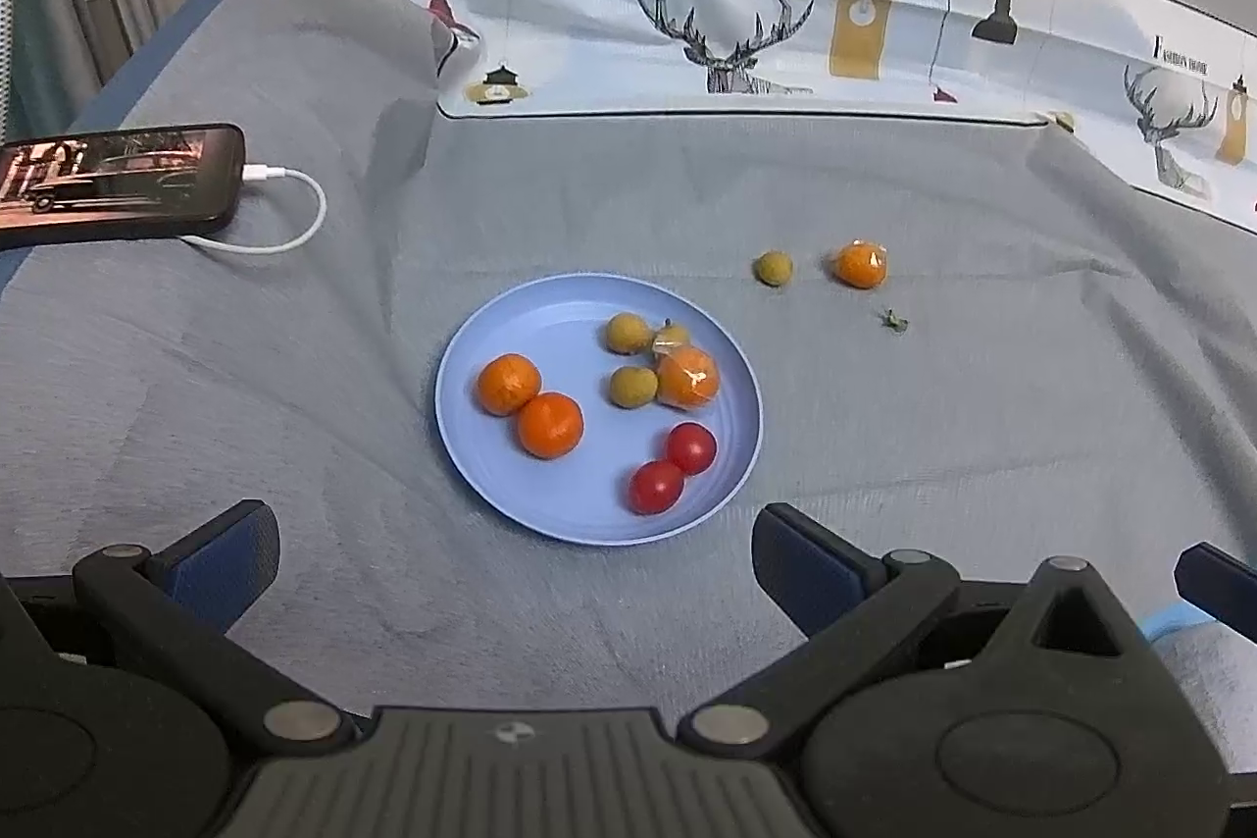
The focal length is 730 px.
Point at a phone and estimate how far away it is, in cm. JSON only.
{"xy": [104, 183], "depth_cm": 33.0}
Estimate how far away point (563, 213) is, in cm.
56.7
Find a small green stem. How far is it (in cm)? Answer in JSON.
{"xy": [894, 320], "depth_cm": 50.1}
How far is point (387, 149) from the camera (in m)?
0.508
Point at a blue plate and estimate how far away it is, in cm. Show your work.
Position in the image: (529, 325)
Endpoints: (432, 409), (762, 409)
Apparent span = 762 − 432 = 330 px
Actual span ≈ 19.9 cm
Distance from the camera = focal length × actual span / apparent span = 730 × 19.9 / 330 = 44.0 cm
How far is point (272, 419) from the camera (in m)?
0.329
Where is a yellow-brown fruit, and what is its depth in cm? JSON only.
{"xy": [773, 268], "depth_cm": 52.4}
